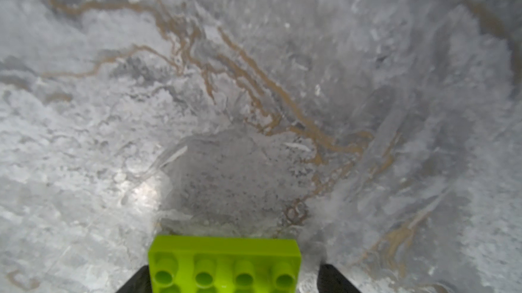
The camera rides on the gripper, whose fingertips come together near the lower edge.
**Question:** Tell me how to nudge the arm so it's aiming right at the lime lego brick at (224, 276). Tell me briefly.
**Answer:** The offset is 0.7 cm left and 1.0 cm up.

